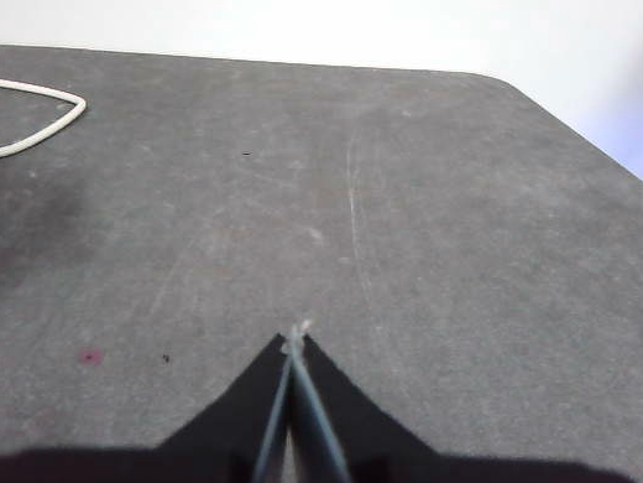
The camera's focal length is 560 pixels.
the spot at pixel [351, 284] farther than the spot at pixel [142, 367] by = 3.0 in.
the spot at pixel [11, 294] range from camera = 11.9 in.
the spot at pixel [345, 150] camera distance = 20.4 in.
the spot at pixel [11, 294] / the spot at pixel [345, 150] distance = 12.3 in.
the spot at pixel [250, 254] camera depth = 14.3 in.
the spot at pixel [98, 42] or the spot at pixel [145, 169] farther away = The spot at pixel [98, 42].
